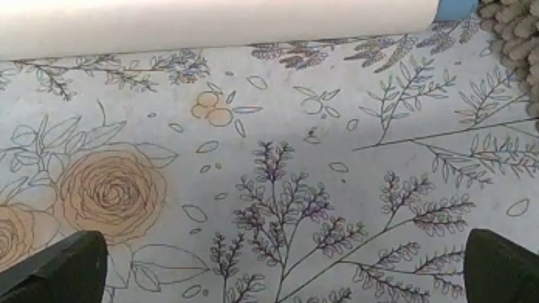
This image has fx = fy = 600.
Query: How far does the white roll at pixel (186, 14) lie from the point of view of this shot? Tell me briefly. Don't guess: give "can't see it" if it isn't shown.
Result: 217 mm or so.
